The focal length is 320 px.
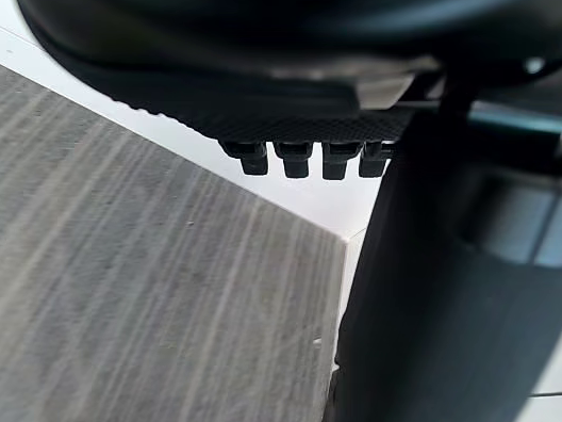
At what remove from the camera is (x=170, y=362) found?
1.847ft

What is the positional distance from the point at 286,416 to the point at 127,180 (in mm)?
567

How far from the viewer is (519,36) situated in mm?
41

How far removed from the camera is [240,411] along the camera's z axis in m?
0.569

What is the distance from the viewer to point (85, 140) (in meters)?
0.693

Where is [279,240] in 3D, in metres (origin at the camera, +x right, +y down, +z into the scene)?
(-0.002, 0.071, 0.780)

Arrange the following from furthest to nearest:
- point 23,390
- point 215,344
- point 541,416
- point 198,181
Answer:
point 198,181 > point 215,344 > point 23,390 > point 541,416

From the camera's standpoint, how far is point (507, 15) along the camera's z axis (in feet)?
0.127

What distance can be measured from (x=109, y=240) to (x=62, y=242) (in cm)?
6.9

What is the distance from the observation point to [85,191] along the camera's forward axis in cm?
64.5

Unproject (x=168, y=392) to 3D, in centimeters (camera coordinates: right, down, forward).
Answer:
(-18.7, 30.5, 54.1)

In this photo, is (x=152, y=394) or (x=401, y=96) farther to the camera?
(x=152, y=394)

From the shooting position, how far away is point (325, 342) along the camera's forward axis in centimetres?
70.1

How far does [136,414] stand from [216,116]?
59.9cm

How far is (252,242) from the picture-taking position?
74.6 centimetres

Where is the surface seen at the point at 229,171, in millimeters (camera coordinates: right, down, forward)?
(-119, -94, 770)

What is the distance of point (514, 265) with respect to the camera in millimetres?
39

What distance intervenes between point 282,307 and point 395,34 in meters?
0.697

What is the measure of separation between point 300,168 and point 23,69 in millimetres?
796

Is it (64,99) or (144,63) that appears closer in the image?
(144,63)

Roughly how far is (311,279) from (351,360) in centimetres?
72.3

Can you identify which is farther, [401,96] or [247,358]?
[247,358]

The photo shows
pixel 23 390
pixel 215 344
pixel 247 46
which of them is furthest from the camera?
pixel 215 344
